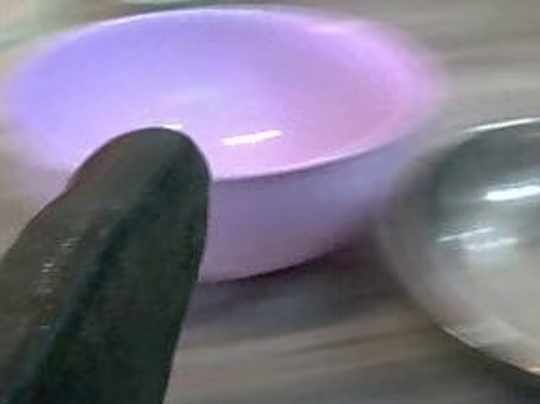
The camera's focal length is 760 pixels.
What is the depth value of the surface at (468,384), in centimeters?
21.6 cm.
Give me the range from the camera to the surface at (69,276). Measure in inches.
2.8 in.
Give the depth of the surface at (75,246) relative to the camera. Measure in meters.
0.074 m.
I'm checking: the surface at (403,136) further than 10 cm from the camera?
Yep.
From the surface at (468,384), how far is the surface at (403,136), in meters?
0.074 m.
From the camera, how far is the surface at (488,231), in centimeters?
26.1 cm.
